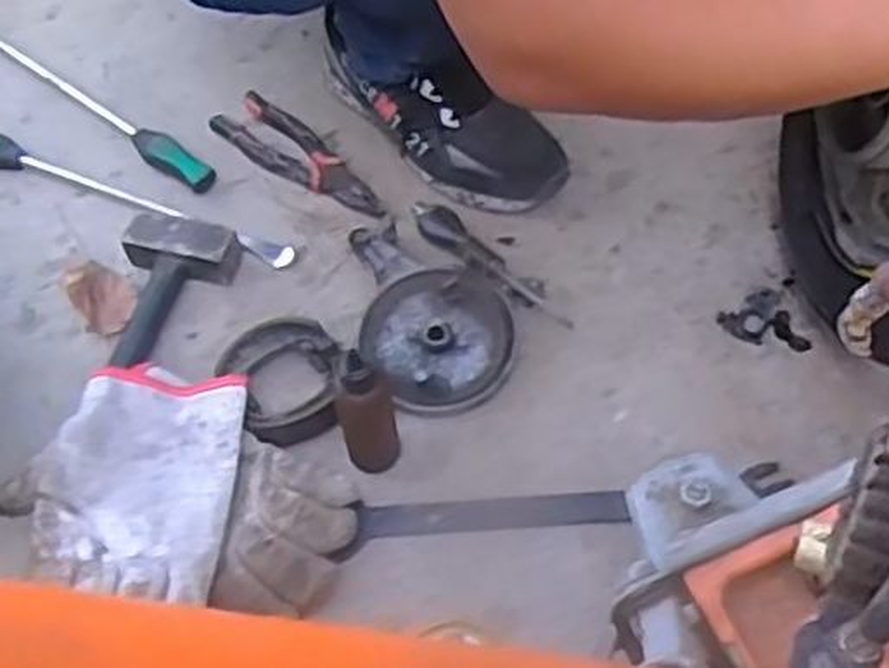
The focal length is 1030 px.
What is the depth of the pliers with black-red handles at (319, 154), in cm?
92.6
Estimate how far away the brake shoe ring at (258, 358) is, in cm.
79.5
